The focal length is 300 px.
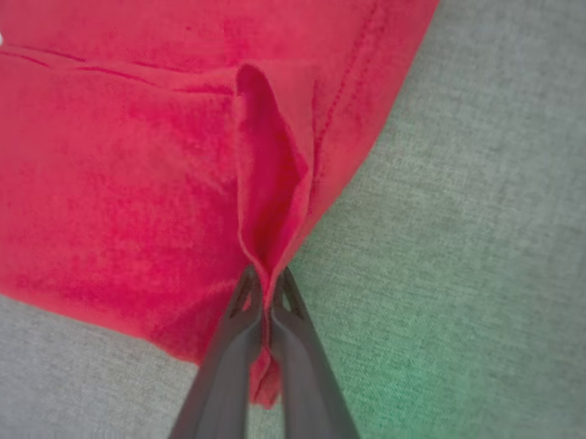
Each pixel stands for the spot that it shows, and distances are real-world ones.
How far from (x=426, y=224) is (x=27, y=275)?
13.6cm

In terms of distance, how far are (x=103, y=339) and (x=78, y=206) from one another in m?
0.049

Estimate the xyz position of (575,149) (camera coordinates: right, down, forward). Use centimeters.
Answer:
(8.8, -2.2, 9.8)

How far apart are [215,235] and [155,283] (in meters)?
0.026

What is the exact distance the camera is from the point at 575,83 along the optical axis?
98 mm

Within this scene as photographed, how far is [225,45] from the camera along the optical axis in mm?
90

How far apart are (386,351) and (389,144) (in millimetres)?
66

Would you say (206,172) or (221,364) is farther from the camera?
(206,172)

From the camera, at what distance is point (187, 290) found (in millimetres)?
93

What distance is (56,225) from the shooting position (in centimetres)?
9.3

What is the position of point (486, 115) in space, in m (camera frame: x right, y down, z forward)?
(0.060, -0.032, 0.097)

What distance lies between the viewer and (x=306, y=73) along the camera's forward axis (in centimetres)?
8.7

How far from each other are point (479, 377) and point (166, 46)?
144 millimetres

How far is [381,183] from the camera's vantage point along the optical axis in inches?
3.81

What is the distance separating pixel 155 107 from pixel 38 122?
43 millimetres

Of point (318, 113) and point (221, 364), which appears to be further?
point (318, 113)

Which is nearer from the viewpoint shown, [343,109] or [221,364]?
[221,364]

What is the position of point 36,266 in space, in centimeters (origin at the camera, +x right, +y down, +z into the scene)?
(-9.0, 1.7, 9.4)

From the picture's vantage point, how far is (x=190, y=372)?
0.100 meters

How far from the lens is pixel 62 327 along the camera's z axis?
0.333ft

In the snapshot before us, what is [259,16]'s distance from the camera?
0.090 meters
